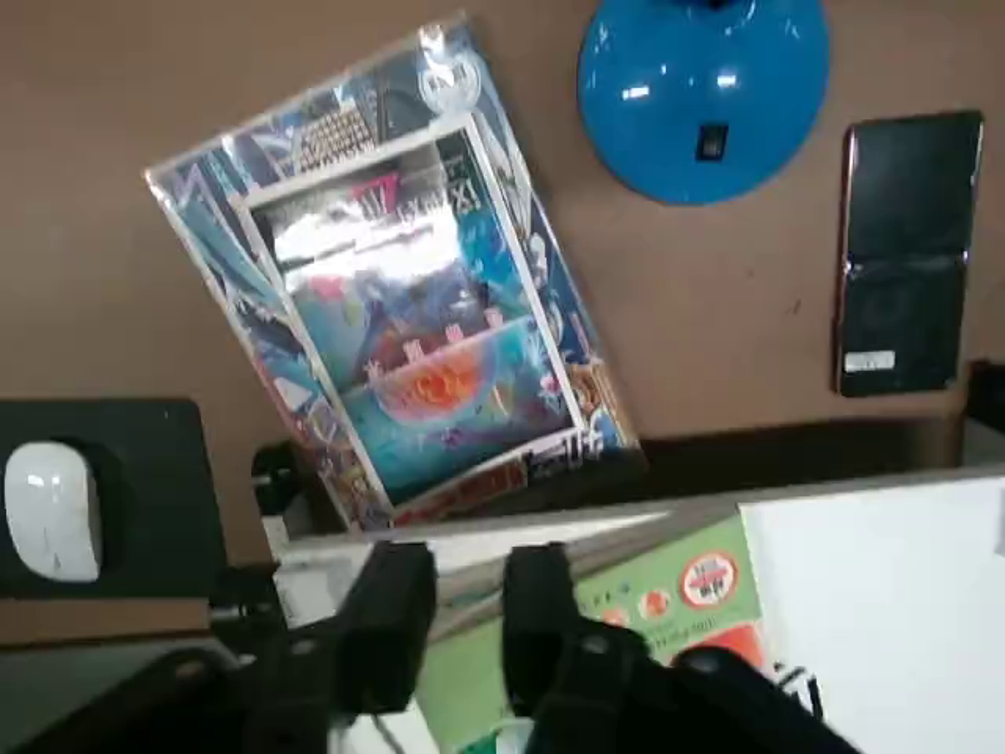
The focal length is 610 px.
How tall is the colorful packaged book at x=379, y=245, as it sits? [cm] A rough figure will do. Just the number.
5

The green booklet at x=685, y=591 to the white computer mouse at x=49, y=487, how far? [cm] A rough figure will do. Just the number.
42

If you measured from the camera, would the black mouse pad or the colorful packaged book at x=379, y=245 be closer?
colorful packaged book

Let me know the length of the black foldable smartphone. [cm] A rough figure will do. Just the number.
16

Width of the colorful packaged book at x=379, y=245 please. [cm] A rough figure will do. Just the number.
21

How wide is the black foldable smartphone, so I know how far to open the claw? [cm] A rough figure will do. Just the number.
8

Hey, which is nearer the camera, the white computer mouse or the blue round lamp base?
blue round lamp base

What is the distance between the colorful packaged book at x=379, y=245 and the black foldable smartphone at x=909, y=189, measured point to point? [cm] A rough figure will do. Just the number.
31

